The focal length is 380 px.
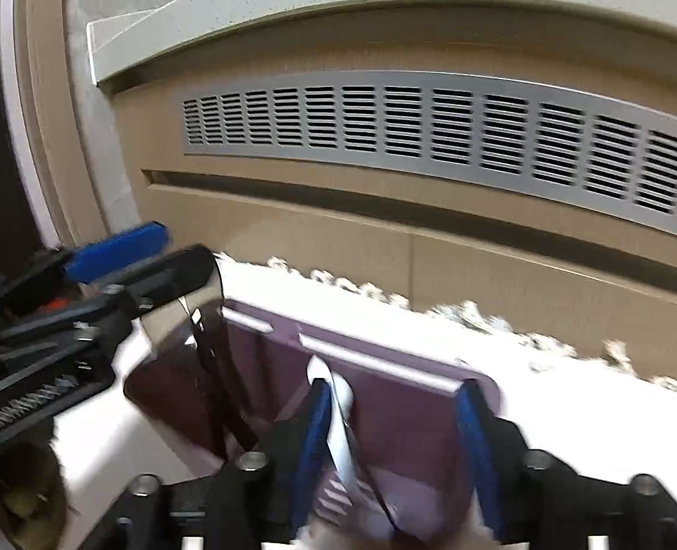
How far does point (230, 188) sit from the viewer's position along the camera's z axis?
423 millimetres

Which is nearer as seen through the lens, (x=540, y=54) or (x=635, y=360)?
(x=540, y=54)

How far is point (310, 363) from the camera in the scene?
0.193 meters

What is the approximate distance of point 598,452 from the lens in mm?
201

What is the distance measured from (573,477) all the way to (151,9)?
726 mm

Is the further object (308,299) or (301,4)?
(308,299)

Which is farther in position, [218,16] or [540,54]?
[218,16]

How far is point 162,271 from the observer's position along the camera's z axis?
0.164 m

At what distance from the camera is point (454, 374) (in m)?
0.165

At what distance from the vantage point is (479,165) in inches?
9.61

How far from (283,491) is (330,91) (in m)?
0.284

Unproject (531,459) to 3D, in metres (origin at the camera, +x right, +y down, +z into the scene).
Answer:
(0.039, 0.039, 0.065)

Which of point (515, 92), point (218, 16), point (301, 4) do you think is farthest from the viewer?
point (218, 16)

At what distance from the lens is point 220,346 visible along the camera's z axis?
0.717 feet

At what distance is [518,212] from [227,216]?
327 mm

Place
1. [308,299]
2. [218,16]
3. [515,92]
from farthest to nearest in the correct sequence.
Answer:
[308,299]
[218,16]
[515,92]

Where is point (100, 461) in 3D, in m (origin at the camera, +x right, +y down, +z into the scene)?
(-0.206, 0.149, 0.242)

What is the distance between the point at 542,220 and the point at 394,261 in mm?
138

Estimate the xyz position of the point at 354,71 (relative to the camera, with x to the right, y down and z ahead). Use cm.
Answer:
(0.8, -15.5, 25.9)

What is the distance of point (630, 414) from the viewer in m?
0.215

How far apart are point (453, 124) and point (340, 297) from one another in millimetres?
204

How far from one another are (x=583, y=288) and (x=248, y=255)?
0.363 metres

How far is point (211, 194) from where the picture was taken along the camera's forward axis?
17.40 inches
